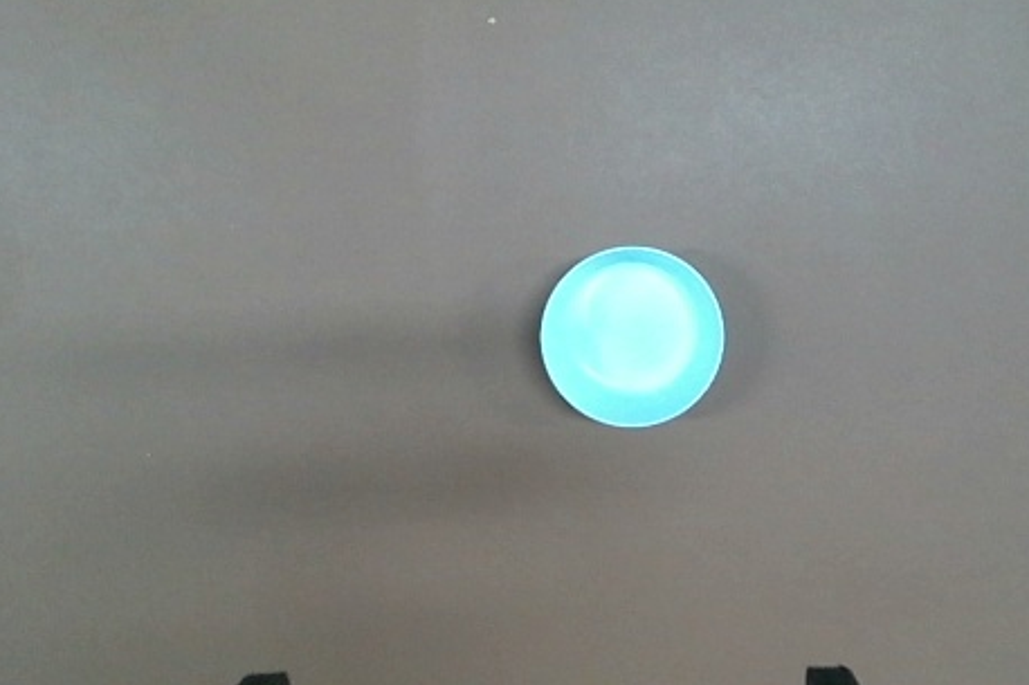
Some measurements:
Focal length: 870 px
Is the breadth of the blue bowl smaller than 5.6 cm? nope
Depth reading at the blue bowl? I'd estimate 61.1 cm.
